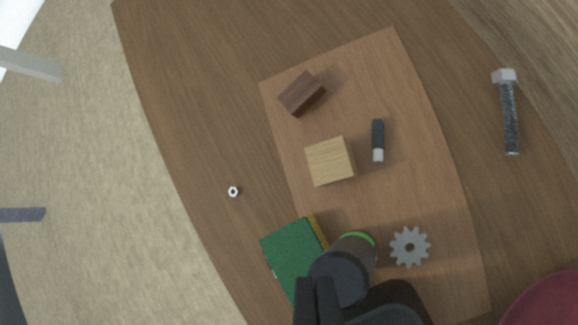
Seen from the camera, of the bolt seen at <508, 105> and the nut seen at <231, 191> the further one is the nut.
The scene depth at the can seen at <349, 266> is 22.7 centimetres.
The scene depth at the plug seen at <377, 139> is 34.4 centimetres.
Taking the sponge seen at <293, 251> as the reference, pixel <67, 203> is farther away by 167.6 centimetres.
